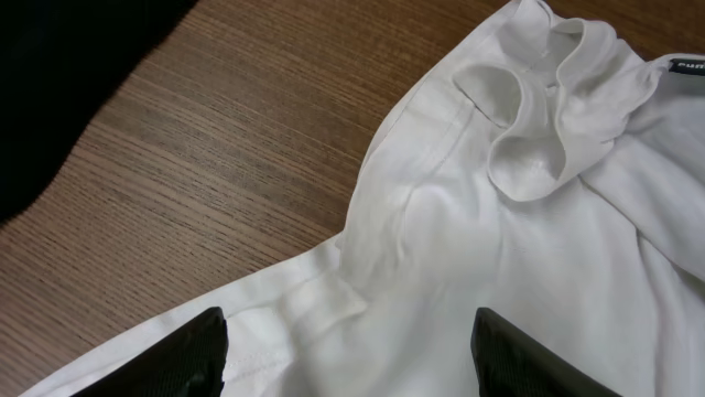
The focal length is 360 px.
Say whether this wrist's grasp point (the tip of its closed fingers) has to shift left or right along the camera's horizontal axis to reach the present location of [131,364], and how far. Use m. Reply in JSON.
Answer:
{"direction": "left", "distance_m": 0.040}

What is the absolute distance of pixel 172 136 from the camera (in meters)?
0.165

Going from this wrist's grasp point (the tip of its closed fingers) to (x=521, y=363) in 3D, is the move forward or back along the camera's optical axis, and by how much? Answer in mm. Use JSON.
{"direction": "back", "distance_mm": 26}

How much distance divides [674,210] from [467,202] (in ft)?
0.271

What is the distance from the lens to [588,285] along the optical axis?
0.488 ft

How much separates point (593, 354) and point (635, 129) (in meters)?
0.096

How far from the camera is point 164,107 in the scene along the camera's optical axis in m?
0.168

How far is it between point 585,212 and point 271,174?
0.138 m

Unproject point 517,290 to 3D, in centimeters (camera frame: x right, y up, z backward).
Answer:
(6.9, -3.9, -15.0)

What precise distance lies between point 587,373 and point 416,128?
0.123 m

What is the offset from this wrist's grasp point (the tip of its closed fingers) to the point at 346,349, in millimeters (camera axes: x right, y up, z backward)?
(-2, -27, -49)

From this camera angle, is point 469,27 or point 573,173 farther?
point 469,27

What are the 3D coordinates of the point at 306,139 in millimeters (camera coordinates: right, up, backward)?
(-22, 28, -167)

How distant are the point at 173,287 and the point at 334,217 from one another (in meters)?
0.074

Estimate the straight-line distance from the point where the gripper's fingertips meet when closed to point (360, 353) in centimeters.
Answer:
5.6

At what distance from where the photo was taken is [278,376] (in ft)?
0.468

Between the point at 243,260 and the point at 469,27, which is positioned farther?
the point at 469,27

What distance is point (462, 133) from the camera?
0.160 metres

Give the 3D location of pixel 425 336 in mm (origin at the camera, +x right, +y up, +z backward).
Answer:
(30, -57, -147)

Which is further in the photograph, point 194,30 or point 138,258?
point 194,30

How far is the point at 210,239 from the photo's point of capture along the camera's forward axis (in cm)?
15.5

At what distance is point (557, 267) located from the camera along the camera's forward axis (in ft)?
0.493

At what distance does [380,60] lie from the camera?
0.177m

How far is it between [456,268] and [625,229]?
0.244 ft

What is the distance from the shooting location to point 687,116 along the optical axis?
14.4 cm
